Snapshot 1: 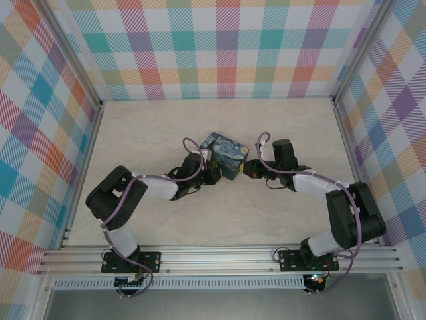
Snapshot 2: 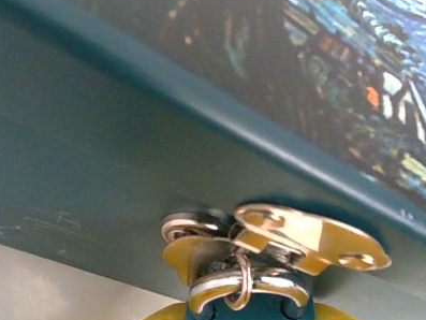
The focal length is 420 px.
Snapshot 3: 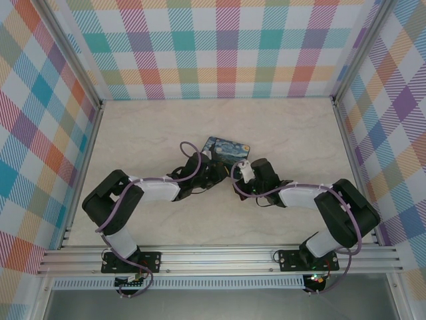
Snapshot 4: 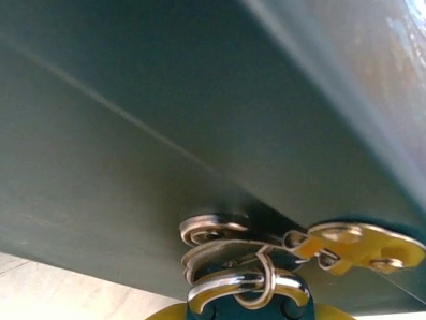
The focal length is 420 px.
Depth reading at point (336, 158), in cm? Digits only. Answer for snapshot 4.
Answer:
5.2
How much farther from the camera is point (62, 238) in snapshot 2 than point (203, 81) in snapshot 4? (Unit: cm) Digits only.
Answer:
5.1
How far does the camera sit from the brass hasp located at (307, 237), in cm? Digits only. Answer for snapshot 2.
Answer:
5.7
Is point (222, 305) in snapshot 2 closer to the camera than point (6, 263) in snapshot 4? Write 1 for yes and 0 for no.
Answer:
1
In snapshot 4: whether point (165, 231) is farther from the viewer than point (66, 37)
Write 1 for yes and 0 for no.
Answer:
1
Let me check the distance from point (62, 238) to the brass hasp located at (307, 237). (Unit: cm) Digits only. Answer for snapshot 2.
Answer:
6.0
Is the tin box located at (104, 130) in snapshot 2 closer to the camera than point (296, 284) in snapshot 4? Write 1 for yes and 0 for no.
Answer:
1
